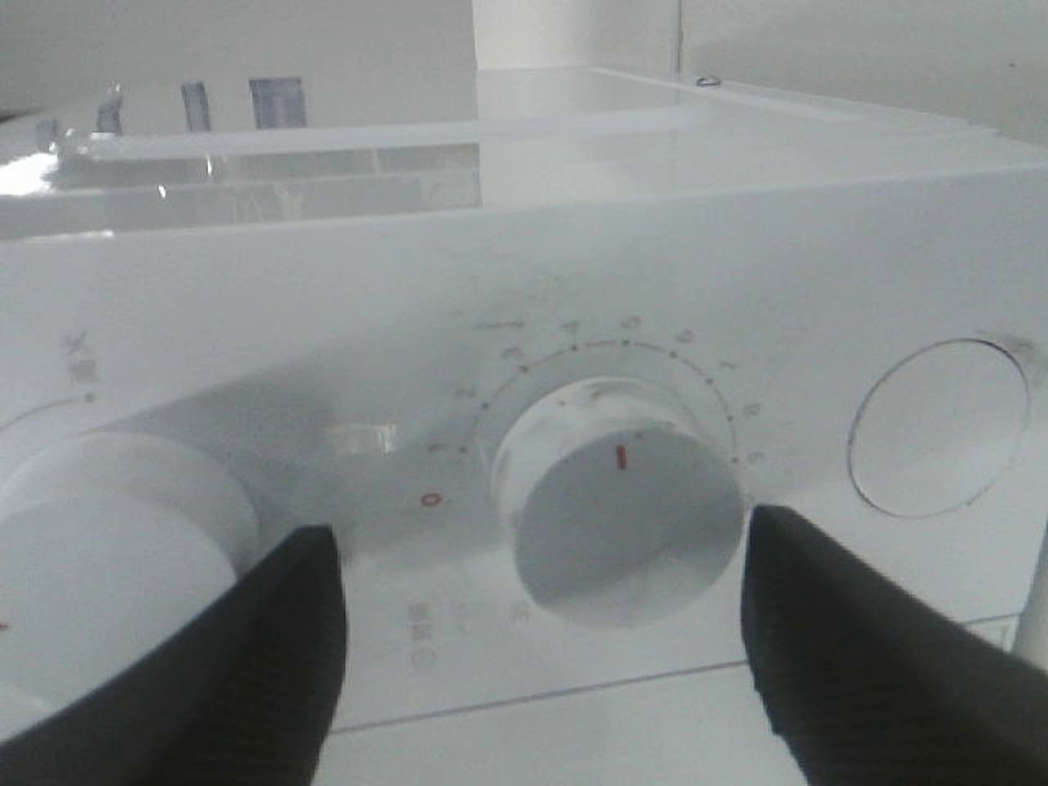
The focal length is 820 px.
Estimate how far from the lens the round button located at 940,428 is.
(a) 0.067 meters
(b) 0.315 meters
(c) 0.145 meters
(c)
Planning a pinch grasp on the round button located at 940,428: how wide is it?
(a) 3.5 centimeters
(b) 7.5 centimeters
(a)
